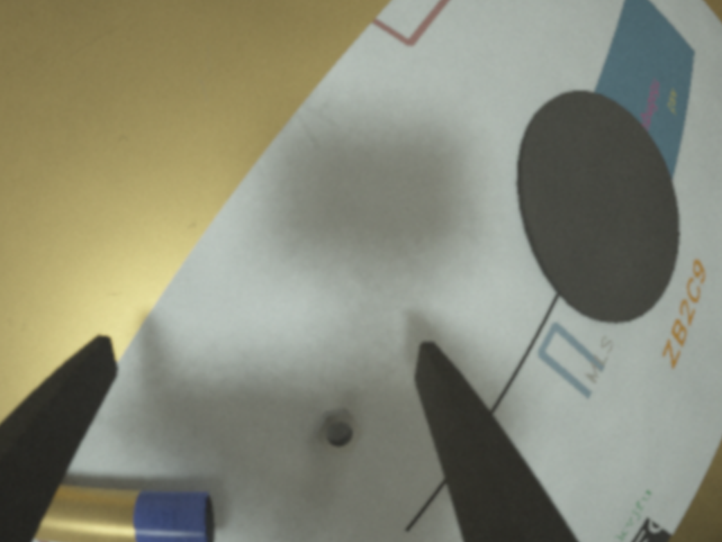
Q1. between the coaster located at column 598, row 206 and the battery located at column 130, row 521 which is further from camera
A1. That's the coaster.

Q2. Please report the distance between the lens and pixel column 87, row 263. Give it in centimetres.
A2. It's roughly 12 cm from the lens.

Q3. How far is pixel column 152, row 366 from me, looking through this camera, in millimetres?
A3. Its depth is about 121 mm.

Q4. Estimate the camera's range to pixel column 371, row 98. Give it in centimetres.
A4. Somewhere near 14 cm.

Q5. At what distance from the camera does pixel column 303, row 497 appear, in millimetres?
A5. About 128 mm from the camera.

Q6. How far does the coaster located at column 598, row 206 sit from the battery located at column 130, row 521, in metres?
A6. 0.20 m or so.

